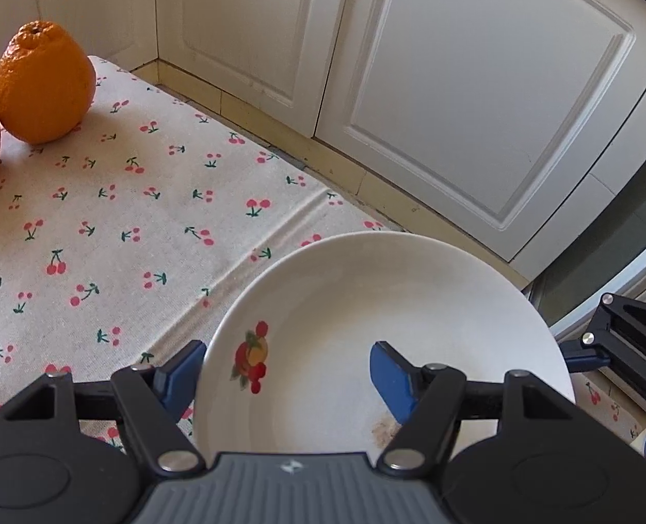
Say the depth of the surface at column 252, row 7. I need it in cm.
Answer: ~77.1 cm
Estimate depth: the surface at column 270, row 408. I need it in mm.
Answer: ~147 mm
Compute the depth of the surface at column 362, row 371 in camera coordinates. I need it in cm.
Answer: ~16.9 cm
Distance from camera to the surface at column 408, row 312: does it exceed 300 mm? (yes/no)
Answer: no
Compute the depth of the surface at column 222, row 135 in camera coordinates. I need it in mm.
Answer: ~262 mm
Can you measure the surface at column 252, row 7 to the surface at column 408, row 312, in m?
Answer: ~0.891 m
